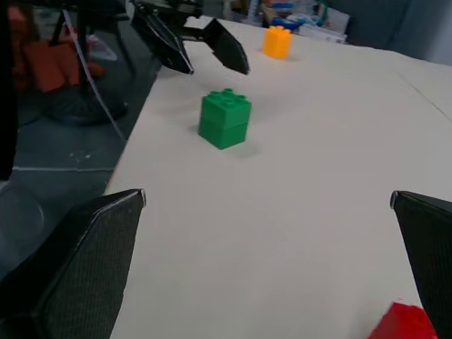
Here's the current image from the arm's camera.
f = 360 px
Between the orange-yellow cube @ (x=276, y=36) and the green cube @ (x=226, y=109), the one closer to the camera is the green cube.
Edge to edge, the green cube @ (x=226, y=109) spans 1.6 inches.
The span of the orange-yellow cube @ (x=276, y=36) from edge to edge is 1.5 inches.
